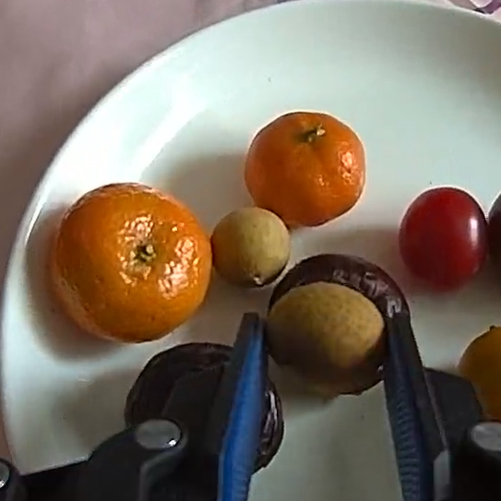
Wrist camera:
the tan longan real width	2.5 cm
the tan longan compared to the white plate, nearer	The tan longan
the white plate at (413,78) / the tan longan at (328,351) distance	13.5 cm
